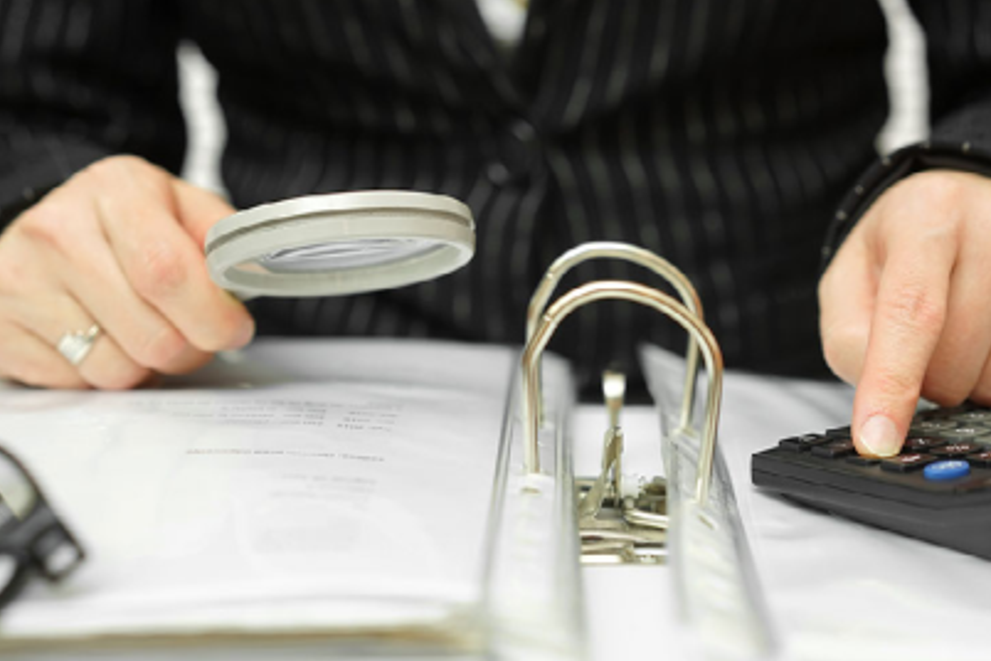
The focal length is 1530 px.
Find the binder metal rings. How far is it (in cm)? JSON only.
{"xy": [642, 299], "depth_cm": 47.8}
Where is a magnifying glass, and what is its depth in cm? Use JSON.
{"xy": [338, 242], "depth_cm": 49.6}
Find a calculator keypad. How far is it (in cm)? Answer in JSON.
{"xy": [972, 442], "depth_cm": 48.9}
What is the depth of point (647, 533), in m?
0.498
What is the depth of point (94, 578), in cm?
40.6
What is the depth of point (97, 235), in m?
0.616
